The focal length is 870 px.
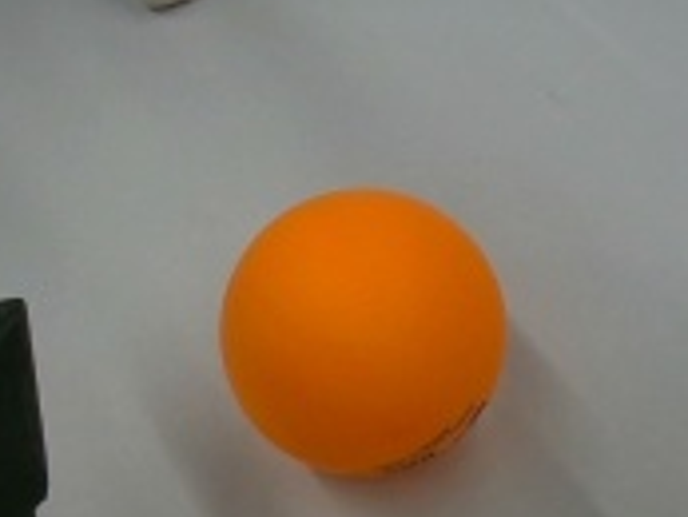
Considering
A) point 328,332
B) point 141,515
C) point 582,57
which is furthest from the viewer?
point 582,57

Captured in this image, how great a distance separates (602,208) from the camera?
15.9 centimetres

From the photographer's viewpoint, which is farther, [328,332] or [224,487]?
[224,487]

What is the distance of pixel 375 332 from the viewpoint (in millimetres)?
106

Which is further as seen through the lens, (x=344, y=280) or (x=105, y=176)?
(x=105, y=176)

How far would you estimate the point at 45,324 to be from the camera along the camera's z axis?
0.152m

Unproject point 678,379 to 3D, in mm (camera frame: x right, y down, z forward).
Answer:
(54, 20, 138)

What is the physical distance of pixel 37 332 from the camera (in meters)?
0.151

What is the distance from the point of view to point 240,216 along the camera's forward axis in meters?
0.163

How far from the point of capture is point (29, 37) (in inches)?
7.75

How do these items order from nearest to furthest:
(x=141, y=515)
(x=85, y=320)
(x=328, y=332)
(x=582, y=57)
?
(x=328, y=332)
(x=141, y=515)
(x=85, y=320)
(x=582, y=57)

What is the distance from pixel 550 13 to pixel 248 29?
0.067 meters

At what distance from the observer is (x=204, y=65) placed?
188 millimetres

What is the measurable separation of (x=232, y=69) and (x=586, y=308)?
9.1 cm

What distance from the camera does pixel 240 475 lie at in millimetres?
134

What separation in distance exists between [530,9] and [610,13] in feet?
0.058

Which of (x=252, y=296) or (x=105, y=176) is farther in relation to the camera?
(x=105, y=176)

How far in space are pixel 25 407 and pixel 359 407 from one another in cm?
4.4

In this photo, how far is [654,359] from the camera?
0.460 feet

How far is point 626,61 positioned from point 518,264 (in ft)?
0.193

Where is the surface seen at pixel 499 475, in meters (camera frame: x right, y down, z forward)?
(0.024, 0.033, 0.131)

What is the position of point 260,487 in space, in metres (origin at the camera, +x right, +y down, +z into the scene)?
(-0.013, 0.035, 0.132)

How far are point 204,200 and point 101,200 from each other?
0.020m
